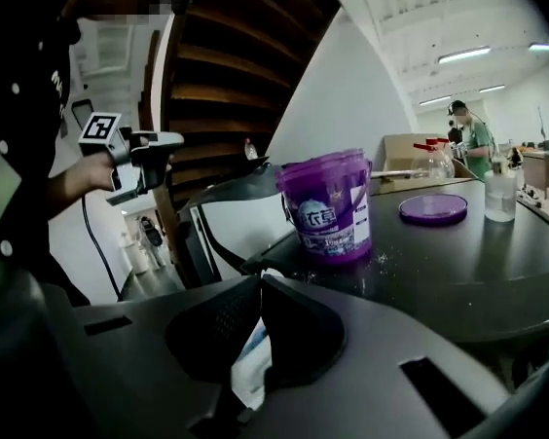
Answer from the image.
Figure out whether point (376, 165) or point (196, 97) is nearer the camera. point (196, 97)
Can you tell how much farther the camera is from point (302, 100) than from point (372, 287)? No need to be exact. ~1.09 m
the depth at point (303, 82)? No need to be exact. ~1.14 m
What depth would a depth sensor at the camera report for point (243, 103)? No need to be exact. ~1.04 m
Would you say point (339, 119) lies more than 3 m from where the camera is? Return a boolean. false
